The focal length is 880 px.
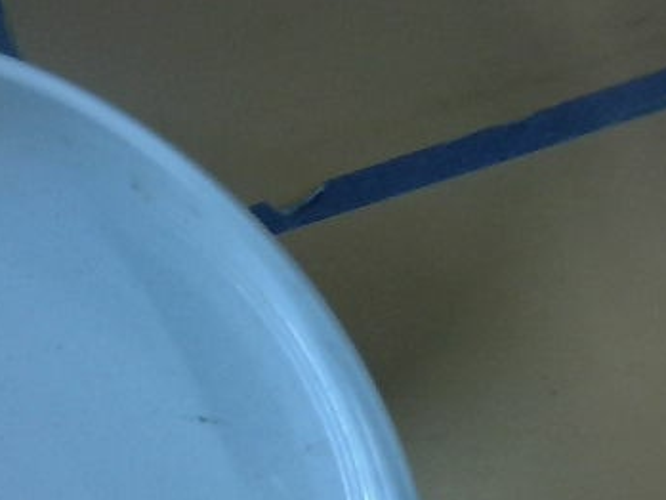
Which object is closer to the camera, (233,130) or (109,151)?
(109,151)

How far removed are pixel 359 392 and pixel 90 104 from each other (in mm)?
73

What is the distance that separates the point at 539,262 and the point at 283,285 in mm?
99

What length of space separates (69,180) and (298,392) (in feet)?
0.20

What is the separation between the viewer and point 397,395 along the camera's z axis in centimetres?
25.3

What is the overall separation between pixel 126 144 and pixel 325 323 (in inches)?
1.93

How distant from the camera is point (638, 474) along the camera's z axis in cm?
25.1

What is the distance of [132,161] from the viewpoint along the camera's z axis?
0.543 ft

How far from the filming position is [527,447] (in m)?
0.25

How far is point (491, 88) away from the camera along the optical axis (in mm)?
233

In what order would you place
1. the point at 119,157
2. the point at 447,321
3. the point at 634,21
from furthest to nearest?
the point at 447,321 → the point at 634,21 → the point at 119,157

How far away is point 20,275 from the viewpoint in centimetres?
18.3

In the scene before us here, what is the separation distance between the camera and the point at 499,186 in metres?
0.24

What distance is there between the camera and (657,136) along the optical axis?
0.23 meters

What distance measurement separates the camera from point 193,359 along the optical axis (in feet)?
0.59

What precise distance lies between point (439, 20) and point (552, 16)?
0.03 meters

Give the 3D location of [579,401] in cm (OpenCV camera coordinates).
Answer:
(7.0, 4.3, 24.8)

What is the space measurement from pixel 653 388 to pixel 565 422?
0.03 m

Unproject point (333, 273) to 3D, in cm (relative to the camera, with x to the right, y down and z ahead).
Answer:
(0.0, 0.7, 24.8)

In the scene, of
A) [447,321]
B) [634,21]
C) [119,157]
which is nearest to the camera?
[119,157]

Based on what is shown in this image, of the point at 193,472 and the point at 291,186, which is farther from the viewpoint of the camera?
the point at 291,186

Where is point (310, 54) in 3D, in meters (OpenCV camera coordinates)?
(-0.006, -0.051, 0.236)

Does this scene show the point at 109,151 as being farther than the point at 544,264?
No
